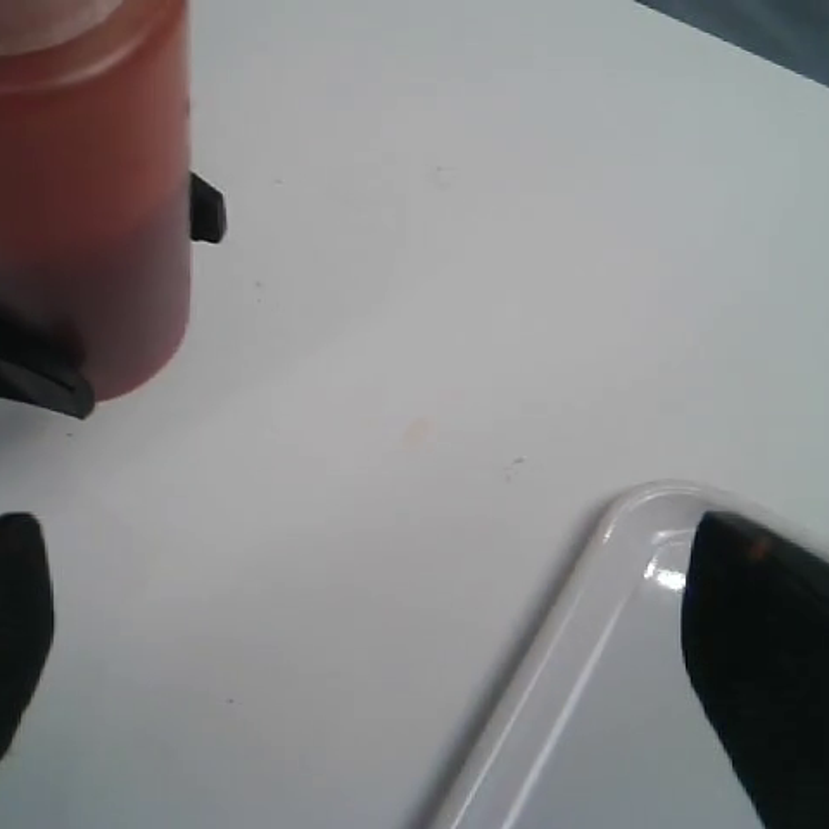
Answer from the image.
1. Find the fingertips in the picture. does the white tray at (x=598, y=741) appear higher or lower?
The white tray at (x=598, y=741) is lower in the picture.
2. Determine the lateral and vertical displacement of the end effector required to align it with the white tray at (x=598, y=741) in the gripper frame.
The gripper should go 3.0 inches right and 4.9 inches down.
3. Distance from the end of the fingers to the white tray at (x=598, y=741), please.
7.1 inches from the fingertips.
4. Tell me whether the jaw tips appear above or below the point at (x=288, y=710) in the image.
In the image, the jaw tips are above the point at (x=288, y=710).
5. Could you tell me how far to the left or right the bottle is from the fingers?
It comes to 2.1 inches left.
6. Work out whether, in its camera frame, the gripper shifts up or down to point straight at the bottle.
Go up to aim at the bottle.
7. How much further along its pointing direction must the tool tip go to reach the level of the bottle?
Roughly 1.6 inches.
